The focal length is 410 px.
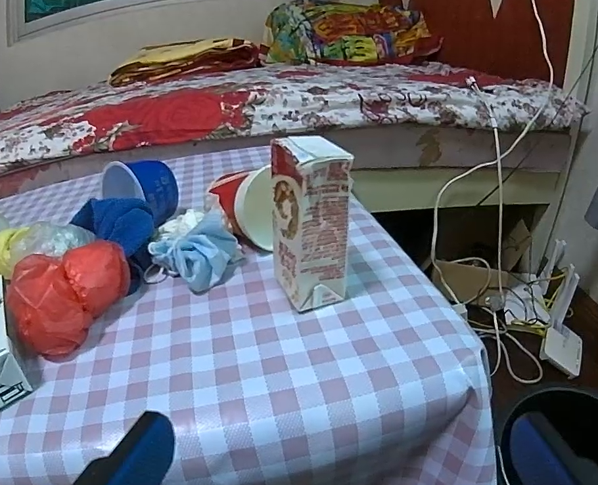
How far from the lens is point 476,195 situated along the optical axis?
863 millimetres

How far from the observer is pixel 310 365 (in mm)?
235

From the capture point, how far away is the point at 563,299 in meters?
0.83

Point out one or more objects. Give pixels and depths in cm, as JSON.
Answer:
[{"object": "pale blue wad", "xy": [200, 254], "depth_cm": 31.7}, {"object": "tall red-and-white carton", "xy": [311, 221], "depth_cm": 25.0}, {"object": "red plastic bag", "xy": [65, 293], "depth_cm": 25.1}, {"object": "pink checked table", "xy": [252, 379], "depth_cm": 22.8}, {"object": "blue cup", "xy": [144, 185], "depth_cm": 36.9}, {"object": "paper cup", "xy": [249, 208], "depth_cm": 33.3}]

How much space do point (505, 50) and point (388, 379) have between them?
1205mm

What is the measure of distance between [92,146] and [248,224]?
1.535 feet

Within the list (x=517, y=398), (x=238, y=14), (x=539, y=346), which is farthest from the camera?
(x=238, y=14)

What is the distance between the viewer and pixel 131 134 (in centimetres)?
64.9

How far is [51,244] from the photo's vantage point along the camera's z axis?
12.14 inches

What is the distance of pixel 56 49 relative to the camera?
1.79 m

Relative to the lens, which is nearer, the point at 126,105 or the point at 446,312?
the point at 446,312

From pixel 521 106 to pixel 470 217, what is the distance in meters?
0.40

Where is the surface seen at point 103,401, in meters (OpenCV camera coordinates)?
(-0.124, 0.094, 0.215)

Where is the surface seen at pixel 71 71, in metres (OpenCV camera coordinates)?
(-1.287, -1.002, 1.875)

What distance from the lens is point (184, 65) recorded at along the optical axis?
1210 mm

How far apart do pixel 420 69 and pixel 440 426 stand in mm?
1308

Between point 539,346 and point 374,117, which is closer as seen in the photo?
point 374,117

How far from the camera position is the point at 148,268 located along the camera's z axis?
1.100 feet
